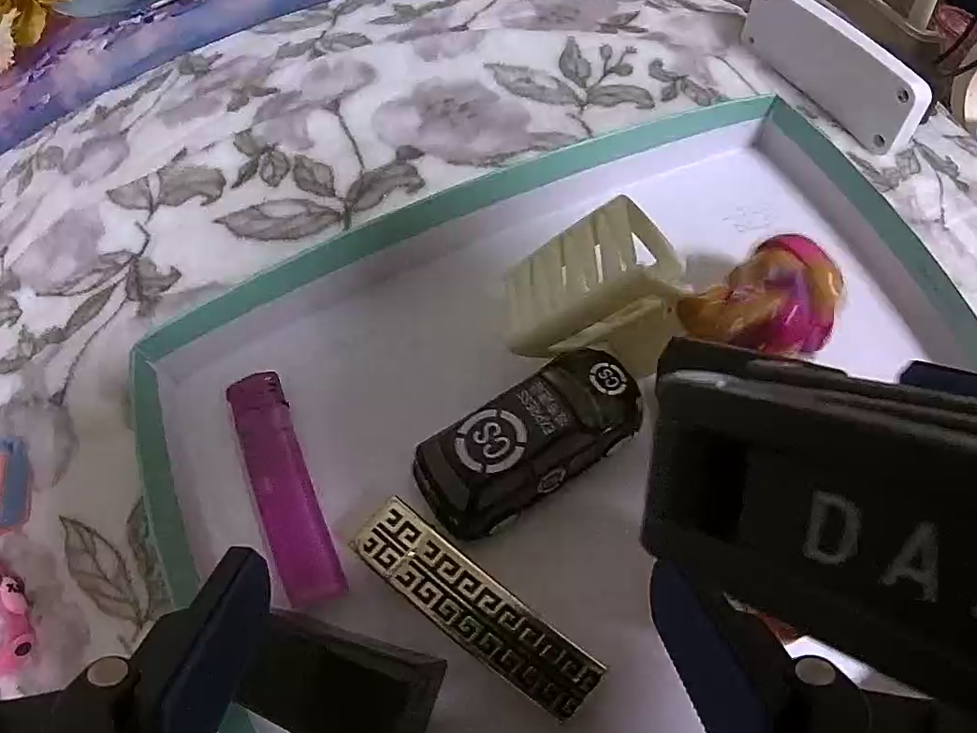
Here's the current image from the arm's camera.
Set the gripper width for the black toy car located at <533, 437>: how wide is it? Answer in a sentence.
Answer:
From the image, the width of the black toy car located at <533, 437> is estimated at 3.2 centimetres.
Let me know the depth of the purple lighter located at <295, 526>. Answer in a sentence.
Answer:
The z-distance from the camera to the purple lighter located at <295, 526> is 16.9 centimetres.
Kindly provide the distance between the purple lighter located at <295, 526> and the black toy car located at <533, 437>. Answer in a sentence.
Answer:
The distance separating the purple lighter located at <295, 526> and the black toy car located at <533, 437> is roughly 7.7 centimetres.
